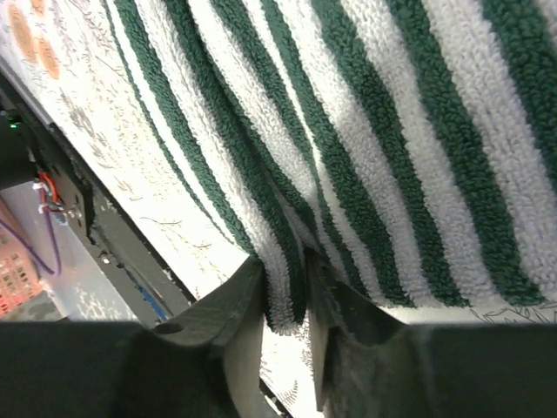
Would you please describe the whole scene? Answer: A green and white striped cloth covers much of the view, and two dark gripper fingers at the bottom are pinching a fold of it. Beneath it is a pale surface with a fine brownish pattern. On the left there is some dark equipment with a few thin coloured wires, partly out of focus.
I want to know how far the striped towel at 439,130 is from the camera. Answer in cm. Answer: 8.5
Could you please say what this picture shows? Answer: A dark gripper is holding the edge of a green and white striped cloth that lies on a light, patterned surface.
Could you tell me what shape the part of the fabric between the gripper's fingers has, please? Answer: A narrow, pinched fold
